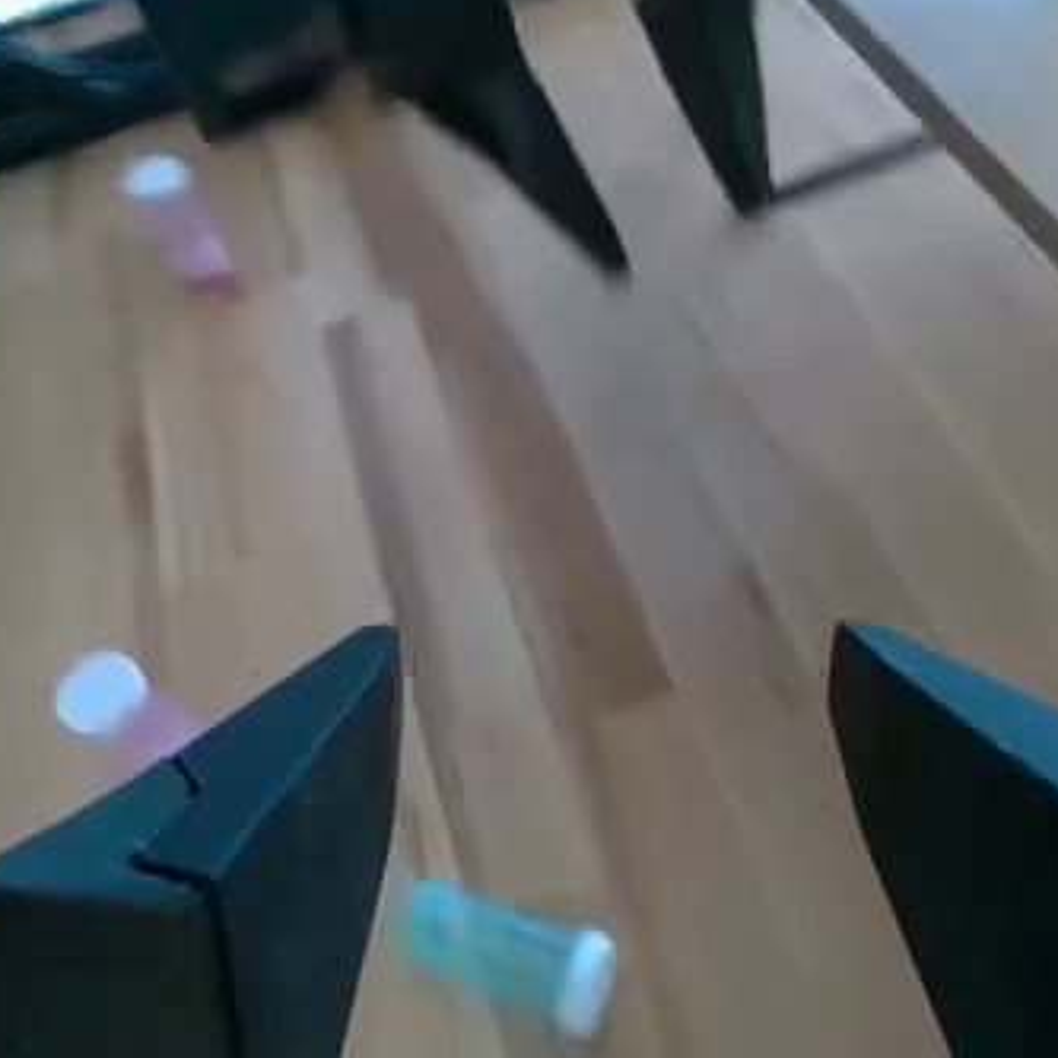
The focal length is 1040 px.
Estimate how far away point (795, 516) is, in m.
0.379
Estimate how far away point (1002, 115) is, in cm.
27.0
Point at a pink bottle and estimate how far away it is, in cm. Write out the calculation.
Pixel: (166, 198)
Edges: (142, 156), (224, 291)
Size in the image = √((224 - 142)² + (291 - 156)²) = 158 px
Physical size ≈ 7.3 cm
Depth = focal length × physical size / size in the image = 1040 × 7.3 / 158 = 48.1 cm
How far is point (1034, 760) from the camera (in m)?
0.073
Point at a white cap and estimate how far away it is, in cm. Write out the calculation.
Pixel: (103, 691)
Edges: (68, 725), (131, 662)
Size in the image = √((131 - 68)² + (725 - 662)²) = 89 px
Physical size ≈ 2.7 cm
Depth = focal length × physical size / size in the image = 1040 × 2.7 / 89 = 31.6 cm
